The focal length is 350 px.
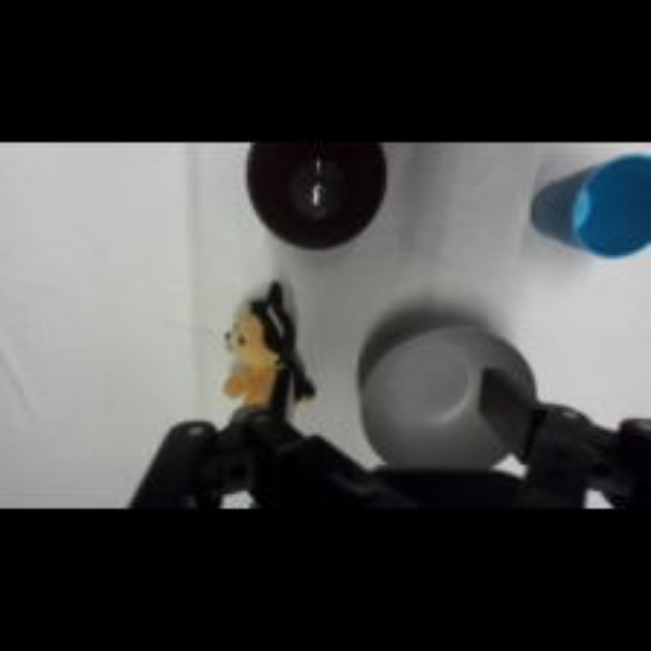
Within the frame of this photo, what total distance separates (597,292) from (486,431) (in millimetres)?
195

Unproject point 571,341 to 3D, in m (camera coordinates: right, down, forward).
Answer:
(0.279, 0.013, 0.402)

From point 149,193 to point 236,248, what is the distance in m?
0.103

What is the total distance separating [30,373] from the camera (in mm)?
427

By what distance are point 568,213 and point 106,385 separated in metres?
0.515

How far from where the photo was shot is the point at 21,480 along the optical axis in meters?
0.476

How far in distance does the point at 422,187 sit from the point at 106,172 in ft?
1.056

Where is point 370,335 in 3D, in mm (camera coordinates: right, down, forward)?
(50, 7, 403)

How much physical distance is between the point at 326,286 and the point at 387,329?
0.086 metres

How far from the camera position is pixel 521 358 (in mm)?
346

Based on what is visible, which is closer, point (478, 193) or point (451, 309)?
point (478, 193)

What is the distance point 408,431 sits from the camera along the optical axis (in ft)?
1.376

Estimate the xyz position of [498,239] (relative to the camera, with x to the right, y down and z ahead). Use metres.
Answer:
(0.180, -0.095, 0.370)

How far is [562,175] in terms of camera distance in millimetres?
350

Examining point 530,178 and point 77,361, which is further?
point 77,361

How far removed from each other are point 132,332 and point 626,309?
559 mm

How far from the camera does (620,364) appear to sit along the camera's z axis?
41.0 centimetres

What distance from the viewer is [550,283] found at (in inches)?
15.05

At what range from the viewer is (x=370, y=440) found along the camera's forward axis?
1.233 ft

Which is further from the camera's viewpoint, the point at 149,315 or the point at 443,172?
the point at 149,315

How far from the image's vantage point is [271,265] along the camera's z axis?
0.382m
